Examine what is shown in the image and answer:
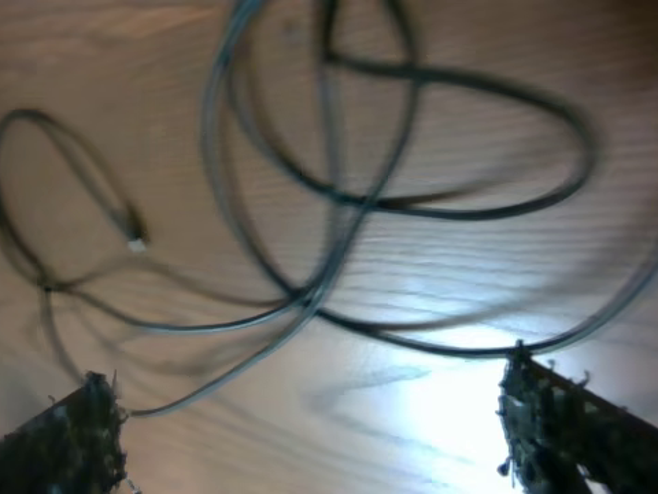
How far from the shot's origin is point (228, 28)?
0.735 ft

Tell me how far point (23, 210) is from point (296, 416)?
277 mm

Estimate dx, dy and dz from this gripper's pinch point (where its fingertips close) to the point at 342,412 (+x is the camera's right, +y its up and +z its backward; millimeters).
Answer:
(14, -60, -162)

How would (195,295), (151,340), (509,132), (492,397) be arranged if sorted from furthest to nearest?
(151,340), (195,295), (492,397), (509,132)

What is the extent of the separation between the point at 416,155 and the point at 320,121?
5.0cm

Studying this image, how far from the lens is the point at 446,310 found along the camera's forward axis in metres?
0.214

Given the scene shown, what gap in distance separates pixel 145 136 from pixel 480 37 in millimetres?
195

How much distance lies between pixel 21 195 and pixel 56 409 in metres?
0.345

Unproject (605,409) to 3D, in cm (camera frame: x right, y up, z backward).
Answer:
(4.3, -2.5, -7.2)

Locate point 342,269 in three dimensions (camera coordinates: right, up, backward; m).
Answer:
(0.006, -0.012, -0.232)

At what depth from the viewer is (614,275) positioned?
181mm

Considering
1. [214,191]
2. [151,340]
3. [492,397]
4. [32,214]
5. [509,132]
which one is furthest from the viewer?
[32,214]

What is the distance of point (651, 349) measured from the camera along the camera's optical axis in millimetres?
182

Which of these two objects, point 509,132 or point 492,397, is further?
point 492,397

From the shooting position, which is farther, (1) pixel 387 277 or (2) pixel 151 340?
(2) pixel 151 340

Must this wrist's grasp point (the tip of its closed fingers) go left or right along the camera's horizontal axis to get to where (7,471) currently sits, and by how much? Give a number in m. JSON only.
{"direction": "left", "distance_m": 0.038}

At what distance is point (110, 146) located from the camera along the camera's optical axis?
11.15 inches

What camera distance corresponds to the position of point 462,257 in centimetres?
20.4

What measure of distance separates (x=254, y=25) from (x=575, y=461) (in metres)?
0.217

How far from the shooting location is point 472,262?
8.00 inches

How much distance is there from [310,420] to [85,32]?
27.9 cm

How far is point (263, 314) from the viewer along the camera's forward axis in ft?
0.862

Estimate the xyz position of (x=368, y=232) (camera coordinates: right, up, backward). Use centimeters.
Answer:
(1.9, 0.7, -22.0)

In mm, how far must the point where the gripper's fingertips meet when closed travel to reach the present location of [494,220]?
134

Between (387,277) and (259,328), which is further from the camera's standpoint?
(259,328)

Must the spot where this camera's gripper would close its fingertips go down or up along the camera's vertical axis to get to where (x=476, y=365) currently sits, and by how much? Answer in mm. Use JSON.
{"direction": "down", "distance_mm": 21}

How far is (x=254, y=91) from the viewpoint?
227 millimetres
